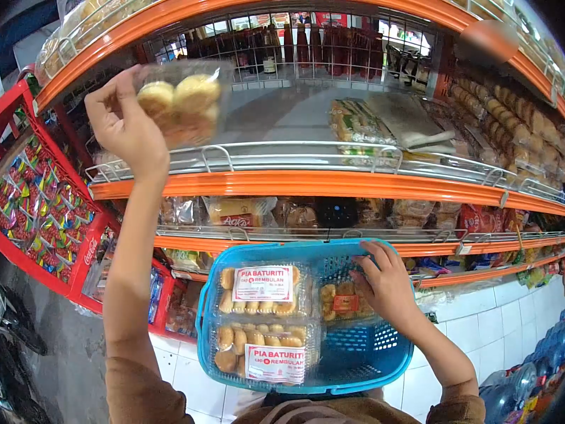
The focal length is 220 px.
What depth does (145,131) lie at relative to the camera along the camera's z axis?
156 millimetres

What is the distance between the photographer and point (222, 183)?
31.4cm

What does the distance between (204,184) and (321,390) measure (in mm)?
373

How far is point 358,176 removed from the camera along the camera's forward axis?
0.299 metres

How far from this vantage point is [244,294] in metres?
0.345

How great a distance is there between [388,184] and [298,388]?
1.132 feet

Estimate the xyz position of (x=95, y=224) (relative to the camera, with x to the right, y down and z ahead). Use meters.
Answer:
(-0.459, 0.027, 0.385)

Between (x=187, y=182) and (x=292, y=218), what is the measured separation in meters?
0.217

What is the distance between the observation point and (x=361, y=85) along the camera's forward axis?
1.724 feet

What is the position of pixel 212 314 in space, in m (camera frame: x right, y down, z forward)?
(-0.126, 0.186, 0.349)

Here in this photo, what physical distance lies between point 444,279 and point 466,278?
15.3 cm

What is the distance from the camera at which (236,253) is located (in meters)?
0.432

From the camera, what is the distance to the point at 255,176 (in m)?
0.311

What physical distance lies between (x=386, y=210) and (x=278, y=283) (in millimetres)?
288

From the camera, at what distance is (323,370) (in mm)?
415

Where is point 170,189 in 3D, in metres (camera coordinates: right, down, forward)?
(-0.180, -0.038, 0.317)

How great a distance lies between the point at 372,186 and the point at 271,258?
0.799 ft

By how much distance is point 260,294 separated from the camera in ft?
1.118
